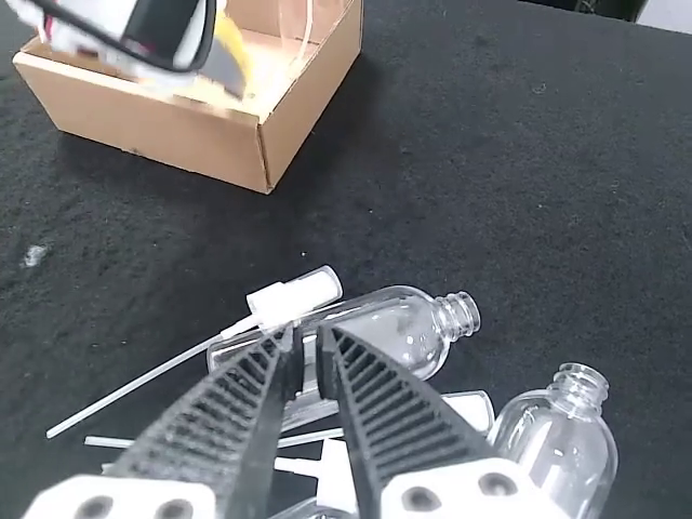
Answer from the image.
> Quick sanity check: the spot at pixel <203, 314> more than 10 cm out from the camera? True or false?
True.
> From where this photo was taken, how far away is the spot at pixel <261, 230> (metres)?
0.258 m.
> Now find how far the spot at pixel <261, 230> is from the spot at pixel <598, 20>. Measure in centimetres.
29.4 cm.
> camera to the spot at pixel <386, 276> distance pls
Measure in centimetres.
24.2 cm.
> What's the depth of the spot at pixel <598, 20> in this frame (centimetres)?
35.6 cm.
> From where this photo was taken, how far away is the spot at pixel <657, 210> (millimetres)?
262 mm.
